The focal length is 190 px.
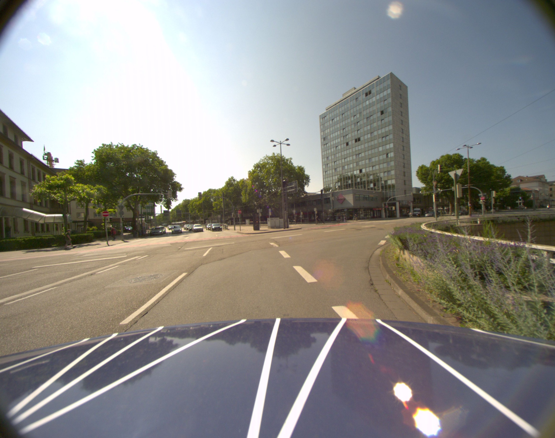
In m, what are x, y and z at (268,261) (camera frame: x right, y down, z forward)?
(-0.41, 1.60, 7.72)

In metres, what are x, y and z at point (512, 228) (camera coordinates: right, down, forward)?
(14.85, 0.47, 12.37)

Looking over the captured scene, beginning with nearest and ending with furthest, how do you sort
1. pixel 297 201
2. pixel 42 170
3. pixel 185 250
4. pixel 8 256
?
pixel 185 250
pixel 8 256
pixel 42 170
pixel 297 201

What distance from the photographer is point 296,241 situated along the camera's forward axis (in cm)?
1303

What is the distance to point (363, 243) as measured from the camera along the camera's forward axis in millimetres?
10967

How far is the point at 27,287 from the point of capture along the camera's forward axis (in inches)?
233

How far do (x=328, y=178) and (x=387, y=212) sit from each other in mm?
25259

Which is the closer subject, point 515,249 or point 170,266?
point 170,266

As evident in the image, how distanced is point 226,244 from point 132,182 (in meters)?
35.9

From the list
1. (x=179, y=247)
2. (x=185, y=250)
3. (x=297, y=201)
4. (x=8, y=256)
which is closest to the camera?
(x=185, y=250)

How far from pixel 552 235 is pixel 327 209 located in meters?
47.1

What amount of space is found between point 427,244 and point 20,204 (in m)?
43.4

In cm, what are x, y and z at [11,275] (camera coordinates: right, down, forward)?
(-1087, 222, 793)

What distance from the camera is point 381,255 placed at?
787cm

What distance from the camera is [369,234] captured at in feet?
50.1

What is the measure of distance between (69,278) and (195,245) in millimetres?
7796

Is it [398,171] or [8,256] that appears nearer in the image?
[8,256]

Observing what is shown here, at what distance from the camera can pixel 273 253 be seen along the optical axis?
932 cm

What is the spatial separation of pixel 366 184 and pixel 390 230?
53.6 m

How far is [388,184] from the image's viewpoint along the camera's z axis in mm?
60548

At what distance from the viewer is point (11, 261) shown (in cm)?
1281

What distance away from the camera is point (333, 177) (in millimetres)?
77085

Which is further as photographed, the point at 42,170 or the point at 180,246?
the point at 42,170
